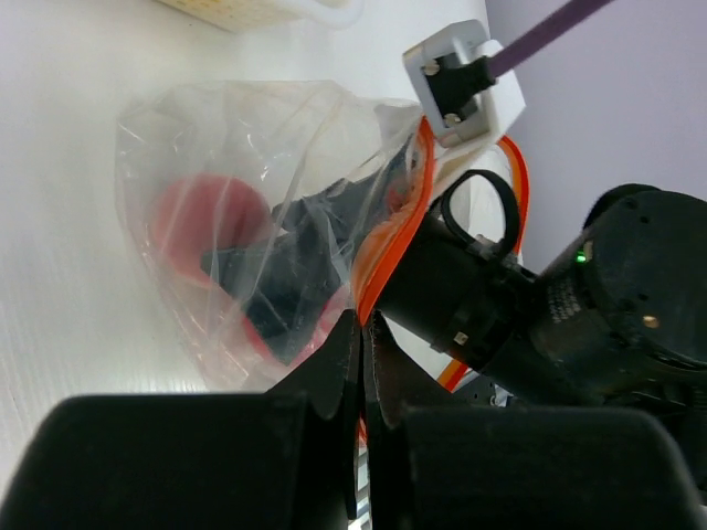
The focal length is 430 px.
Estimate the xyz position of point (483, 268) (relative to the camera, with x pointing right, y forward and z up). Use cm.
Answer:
(5.6, 19.4, -0.1)

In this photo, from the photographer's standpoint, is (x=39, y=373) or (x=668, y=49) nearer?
(x=39, y=373)

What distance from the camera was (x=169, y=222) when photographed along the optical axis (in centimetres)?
29.2

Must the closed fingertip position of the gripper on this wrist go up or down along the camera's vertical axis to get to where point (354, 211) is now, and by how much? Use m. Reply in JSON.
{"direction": "up", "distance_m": 0.040}

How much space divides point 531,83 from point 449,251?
1.952 feet

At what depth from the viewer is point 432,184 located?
0.171m

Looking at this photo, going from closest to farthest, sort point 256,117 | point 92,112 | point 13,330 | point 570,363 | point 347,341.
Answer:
point 347,341, point 570,363, point 13,330, point 92,112, point 256,117

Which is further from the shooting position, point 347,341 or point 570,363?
point 570,363

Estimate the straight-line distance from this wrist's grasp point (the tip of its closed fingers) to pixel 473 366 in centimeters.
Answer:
7.7

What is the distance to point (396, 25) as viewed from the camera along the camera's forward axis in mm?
492

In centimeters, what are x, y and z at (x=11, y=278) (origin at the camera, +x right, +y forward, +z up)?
(-18.9, 23.2, -0.7)

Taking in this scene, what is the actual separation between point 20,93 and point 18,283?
4.21 inches

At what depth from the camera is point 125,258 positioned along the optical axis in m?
0.273

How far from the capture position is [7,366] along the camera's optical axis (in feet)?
0.749

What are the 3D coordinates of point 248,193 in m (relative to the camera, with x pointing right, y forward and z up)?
(-0.087, 0.338, 0.056)

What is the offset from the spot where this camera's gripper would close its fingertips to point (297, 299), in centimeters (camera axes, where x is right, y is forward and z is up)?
(-3.0, 5.2, 0.3)

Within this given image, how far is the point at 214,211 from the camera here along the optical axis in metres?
0.311

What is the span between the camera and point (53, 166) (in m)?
0.249

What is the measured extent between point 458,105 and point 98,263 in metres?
0.231

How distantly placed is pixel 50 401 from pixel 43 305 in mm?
54

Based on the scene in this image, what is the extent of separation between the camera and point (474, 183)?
1.949 feet

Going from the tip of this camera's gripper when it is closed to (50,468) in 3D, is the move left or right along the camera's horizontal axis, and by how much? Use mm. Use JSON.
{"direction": "left", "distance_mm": 24}

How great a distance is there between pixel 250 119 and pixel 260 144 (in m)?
0.020

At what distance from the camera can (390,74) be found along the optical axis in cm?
47.9

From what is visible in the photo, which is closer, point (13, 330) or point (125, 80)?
point (13, 330)

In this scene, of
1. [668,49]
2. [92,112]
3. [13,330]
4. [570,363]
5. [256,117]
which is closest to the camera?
[570,363]

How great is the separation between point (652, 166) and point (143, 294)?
63.7 cm
